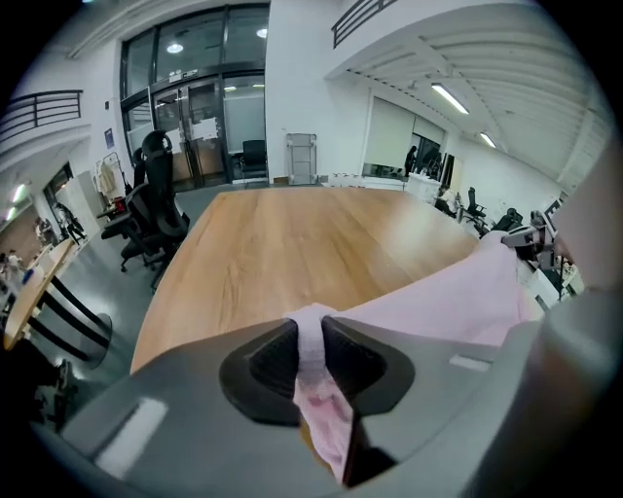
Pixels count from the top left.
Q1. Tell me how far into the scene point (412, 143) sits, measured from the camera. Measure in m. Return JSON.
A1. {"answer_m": 3.40}

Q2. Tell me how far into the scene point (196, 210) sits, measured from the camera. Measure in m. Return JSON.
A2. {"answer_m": 2.18}

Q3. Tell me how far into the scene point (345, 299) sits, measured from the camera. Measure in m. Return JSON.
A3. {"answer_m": 0.22}

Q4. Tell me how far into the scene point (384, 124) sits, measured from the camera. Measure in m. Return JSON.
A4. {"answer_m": 2.94}

